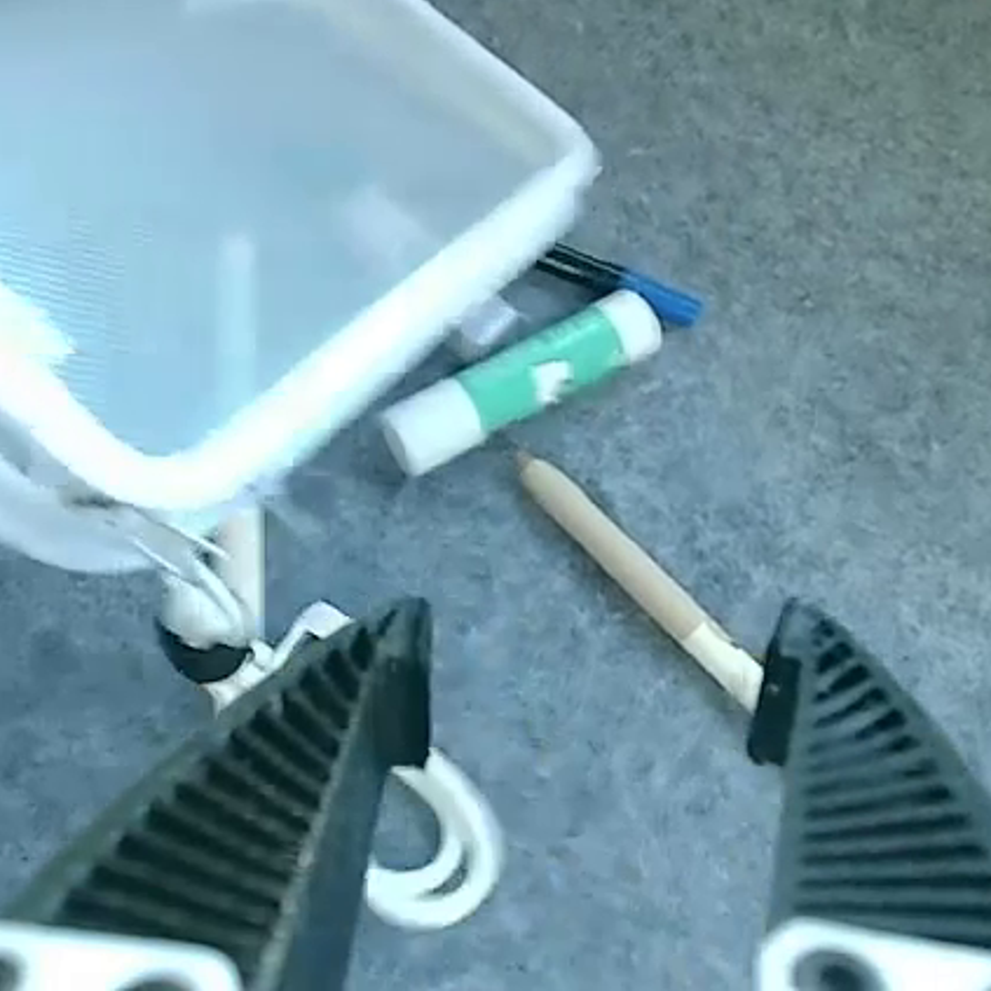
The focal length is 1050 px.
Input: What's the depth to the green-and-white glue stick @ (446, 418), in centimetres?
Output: 28.5cm
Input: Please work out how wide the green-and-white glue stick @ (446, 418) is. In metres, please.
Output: 0.019m
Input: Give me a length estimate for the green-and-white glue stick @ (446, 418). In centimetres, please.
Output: 8.6cm
